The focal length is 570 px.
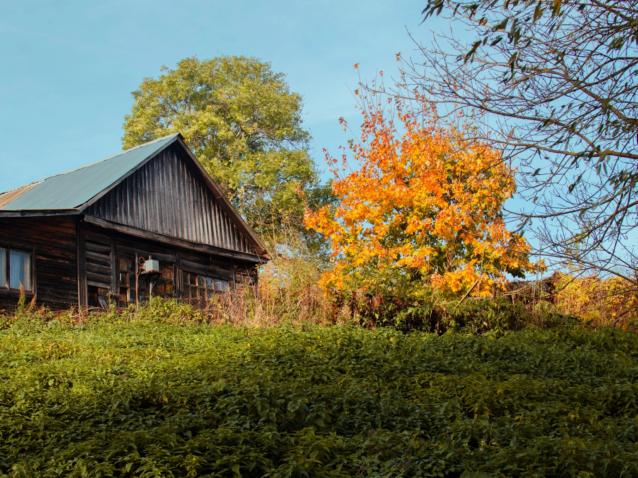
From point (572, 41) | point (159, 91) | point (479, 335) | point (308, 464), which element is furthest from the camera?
point (159, 91)

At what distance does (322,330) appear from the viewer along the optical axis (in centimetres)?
1169

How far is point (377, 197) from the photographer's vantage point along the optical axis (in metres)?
16.3

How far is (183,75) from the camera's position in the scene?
29562 millimetres

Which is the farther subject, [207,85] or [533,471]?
[207,85]

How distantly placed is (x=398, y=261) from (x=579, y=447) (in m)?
10.7

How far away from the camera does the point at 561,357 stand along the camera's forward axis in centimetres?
1080

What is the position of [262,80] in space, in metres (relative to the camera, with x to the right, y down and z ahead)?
(-3.09, -8.71, 31.06)

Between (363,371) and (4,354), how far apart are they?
5.87 metres

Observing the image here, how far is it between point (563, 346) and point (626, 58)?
7.58 metres

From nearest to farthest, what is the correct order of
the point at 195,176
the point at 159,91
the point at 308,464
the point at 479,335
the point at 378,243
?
1. the point at 308,464
2. the point at 479,335
3. the point at 378,243
4. the point at 195,176
5. the point at 159,91

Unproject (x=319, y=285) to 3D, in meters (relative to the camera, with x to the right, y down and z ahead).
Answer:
(0.01, 1.34, 16.30)

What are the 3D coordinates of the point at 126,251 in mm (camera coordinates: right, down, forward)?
(-5737, 377, 16788)

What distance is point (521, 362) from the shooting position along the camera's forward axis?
10.4 m

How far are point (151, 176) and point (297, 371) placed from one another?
37.1ft

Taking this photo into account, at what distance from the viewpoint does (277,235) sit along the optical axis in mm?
27389

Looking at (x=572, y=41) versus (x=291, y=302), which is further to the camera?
(x=291, y=302)

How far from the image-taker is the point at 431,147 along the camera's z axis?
50.7 feet

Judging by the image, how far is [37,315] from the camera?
1326cm

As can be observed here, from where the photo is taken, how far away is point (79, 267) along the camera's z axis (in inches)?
598

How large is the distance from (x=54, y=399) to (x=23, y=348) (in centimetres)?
341

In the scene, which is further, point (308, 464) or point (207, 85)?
point (207, 85)

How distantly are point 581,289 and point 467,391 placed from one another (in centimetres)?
1026
